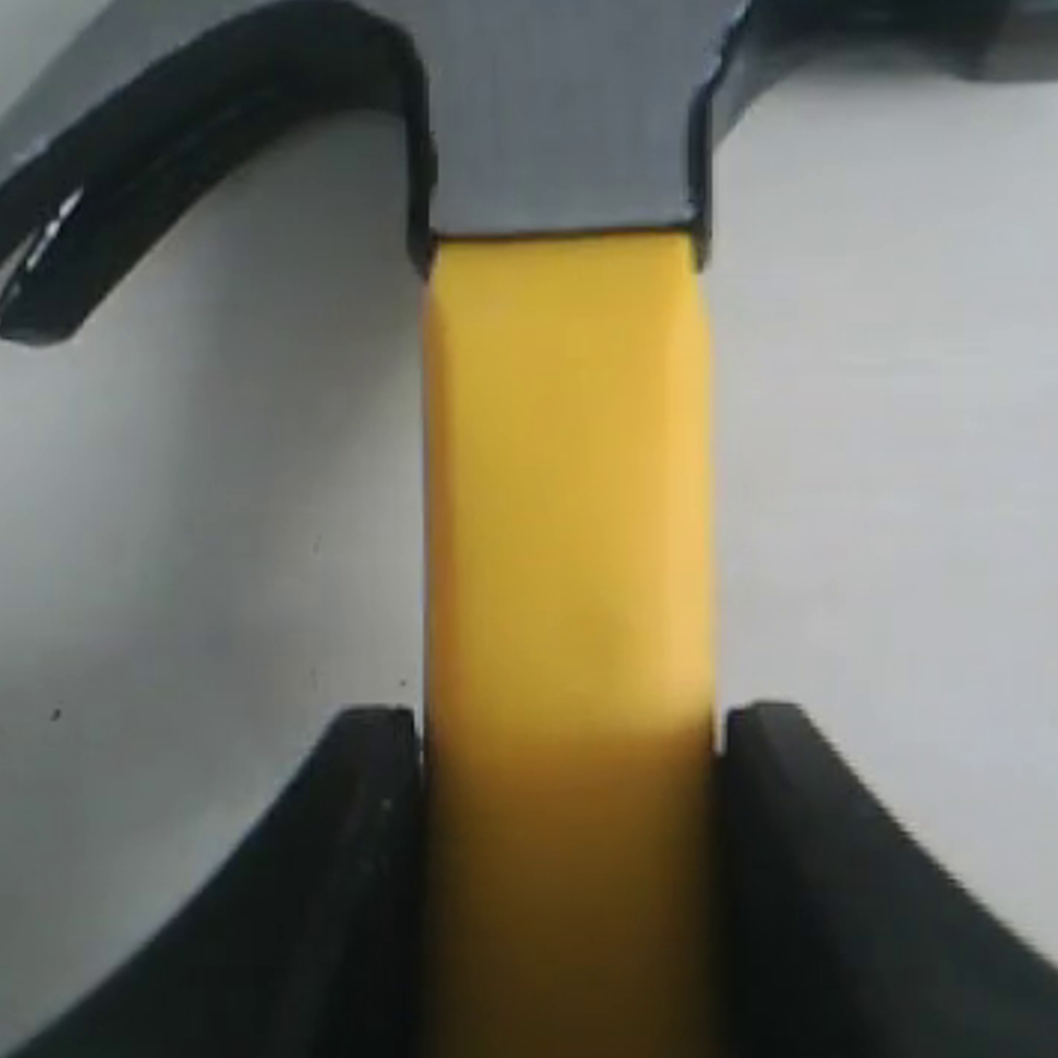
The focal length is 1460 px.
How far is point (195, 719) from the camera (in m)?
0.162
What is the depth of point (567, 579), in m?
0.106
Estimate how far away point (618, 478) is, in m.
0.106
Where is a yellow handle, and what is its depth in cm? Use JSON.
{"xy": [576, 1032], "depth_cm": 9.9}
